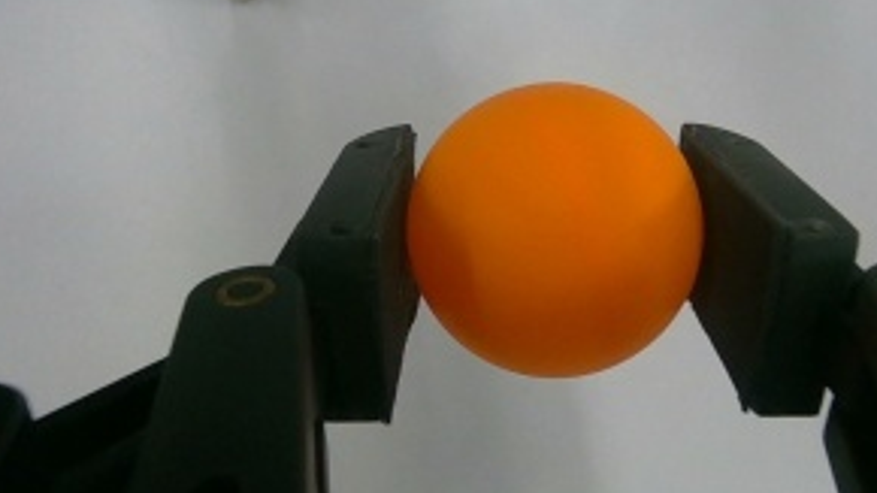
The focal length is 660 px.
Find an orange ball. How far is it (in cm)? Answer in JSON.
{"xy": [551, 204], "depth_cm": 8.8}
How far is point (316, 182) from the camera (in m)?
0.241
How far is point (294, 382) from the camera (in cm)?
6.1
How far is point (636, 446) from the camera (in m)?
0.229
